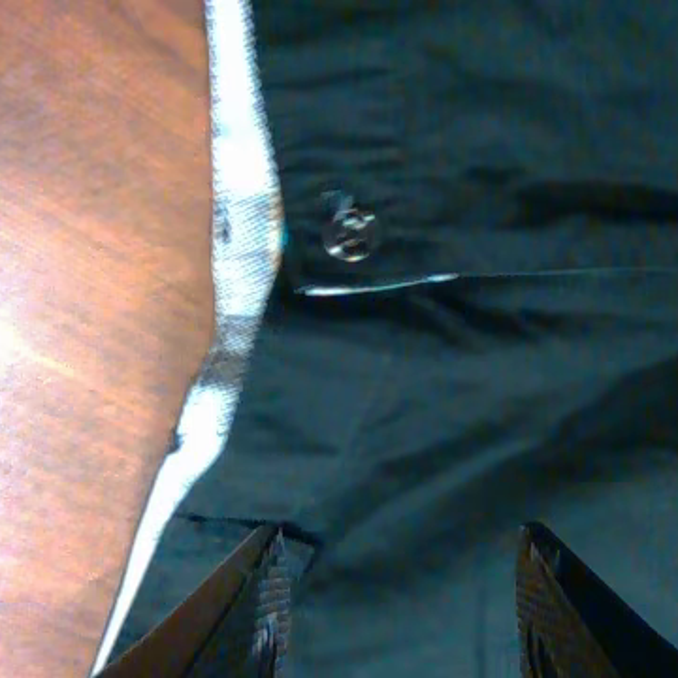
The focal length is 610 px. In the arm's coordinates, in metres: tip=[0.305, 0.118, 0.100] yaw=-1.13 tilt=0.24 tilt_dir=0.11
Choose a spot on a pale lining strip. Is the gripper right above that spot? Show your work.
Pale lining strip: pixel (234, 264)
Going straight down, the gripper lands at: (378, 367)
Offset right in the picture ≈ -0.045 m
Offset up in the picture ≈ 0.034 m
Picture right, in the arm's axes = (cos(yaw), sin(yaw)) = (cos(-1.13), sin(-1.13)) = (0.427, -0.904)
Picture up, in the arm's axes = (-sin(yaw), cos(yaw)) = (0.904, 0.427)
Move = offset right × picture right + offset up × picture up = -0.045 × (0.427, -0.904) + 0.034 × (0.904, 0.427) = (0.012, 0.055) m
New position = tip + move = (0.305, 0.118) + (0.012, 0.055) = (0.317, 0.173) m
Length of the move = √(0.012² + 0.055²) = 0.056 m
Lined up (within 0.02 m)? 0.056 ≥ 0.02, so no
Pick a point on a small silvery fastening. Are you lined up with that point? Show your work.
Small silvery fastening: pixel (345, 230)
Going straight down, the gripper lands at: (378, 367)
Offset right in the picture ≈ -0.010 m
Offset up in the picture ≈ 0.045 m
Picture right, in the arm's axes = (cos(yaw), sin(yaw)) = (cos(-1.13), sin(-1.13)) = (0.427, -0.904)
Picture up, in the arm's axes = (-sin(yaw), cos(yaw)) = (0.904, 0.427)
Move = offset right × picture right + offset up × picture up = -0.010 × (0.427, -0.904) + 0.045 × (0.904, 0.427) = (0.036, 0.028) m
New position = tip + move = (0.305, 0.118) + (0.036, 0.028) = (0.341, 0.146) m
Length of the move = √(0.036² + 0.028²) = 0.046 m
Lined up (within 0.02 m)? 0.046 ≥ 0.02, so no
